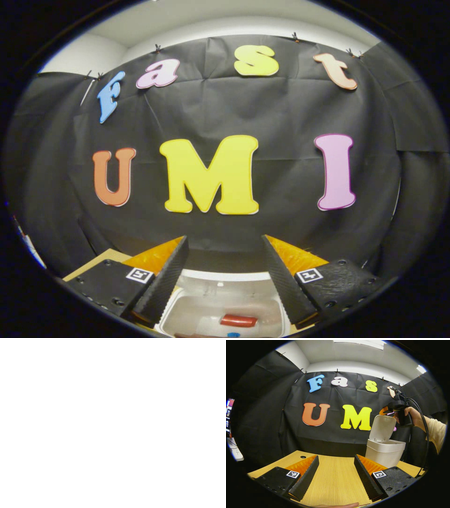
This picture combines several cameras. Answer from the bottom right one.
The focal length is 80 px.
Q1. What distance is the bin near (385, 452) from the camera at?
A1. 25.1 cm

Q2. What distance is point (347, 385) from the camera at?
A2. 82.4 cm

Q3. What distance is point (295, 424) from the camera at?
A3. 69.6 cm

Q4. What distance is point (388, 447) from the camera at?
A4. 25.0 cm

Q5. What distance is point (381, 382) from the camera at?
A5. 83.0 cm

Q6. What distance is point (360, 395) from the camera at?
A6. 81.0 cm

Q7. Tell me how far into the scene point (379, 465) sits, measured from the camera.
A7. 8.7 cm

